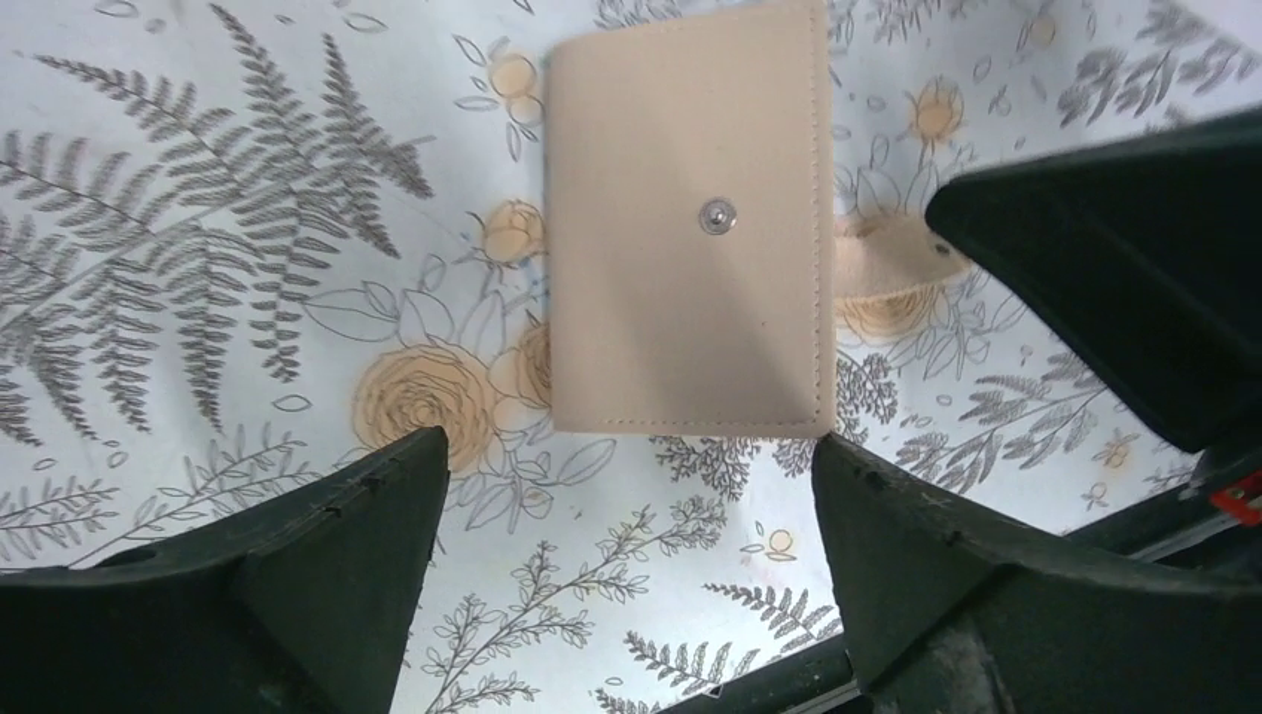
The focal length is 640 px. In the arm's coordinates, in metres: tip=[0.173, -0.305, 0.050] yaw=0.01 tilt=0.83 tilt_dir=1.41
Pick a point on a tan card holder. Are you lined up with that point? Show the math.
Tan card holder: at (689, 145)
Spot straight below the gripper: (610, 429)
Gap right in the image ≈ 0.019 m
Gap up in the image ≈ 0.074 m
Image right, in the arm's axes = (cos(yaw), sin(yaw)) = (cos(0.01), sin(0.01)) = (1.000, 0.010)
Image up, in the arm's axes = (-sin(yaw), cos(yaw)) = (-0.010, 1.000)
Move = gap right · image right + gap up · image up = 0.019 · (1.000, 0.010) + 0.074 · (-0.010, 1.000) = (0.018, 0.074) m
New position = tip + move = (0.173, -0.305) + (0.018, 0.074) = (0.191, -0.231) m
Distance to move = √(0.018² + 0.074²) = 0.076 m
Lined up (within 0.02 m)? 0.076 ≥ 0.02, so no
